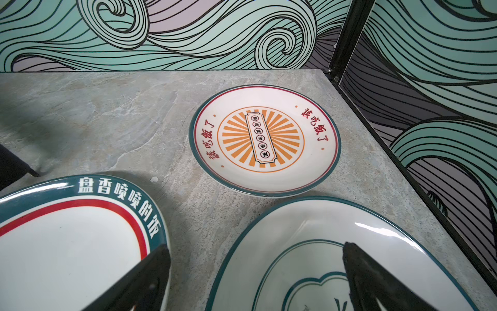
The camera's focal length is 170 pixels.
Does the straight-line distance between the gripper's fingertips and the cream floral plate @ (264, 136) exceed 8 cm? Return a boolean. True
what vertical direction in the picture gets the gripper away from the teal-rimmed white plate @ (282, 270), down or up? Up.
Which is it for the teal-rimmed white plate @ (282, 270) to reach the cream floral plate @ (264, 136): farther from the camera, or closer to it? Farther.
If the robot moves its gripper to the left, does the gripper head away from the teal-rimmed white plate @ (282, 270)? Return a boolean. True
